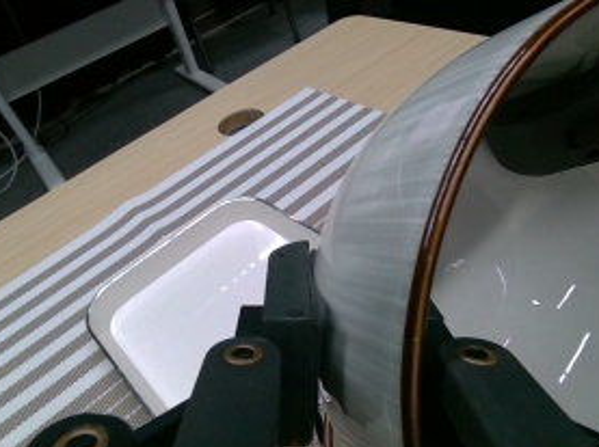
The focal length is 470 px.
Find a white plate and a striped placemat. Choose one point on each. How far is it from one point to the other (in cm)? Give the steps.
White plate: pixel (163, 312), depth ≈ 32.2 cm
Striped placemat: pixel (9, 372), depth ≈ 31.7 cm
Gap in the image plane ≈ 11.1 cm
Depth gap = 32.2 - 31.7 = 0.5 cm
Distance = sqrt(gap in the image plane^2 + depth gap^2) = sqrt(11.1^2 + 0.5^2) = 11.1 cm
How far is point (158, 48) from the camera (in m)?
2.255
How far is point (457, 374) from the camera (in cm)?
6.6
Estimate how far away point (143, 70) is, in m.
2.261
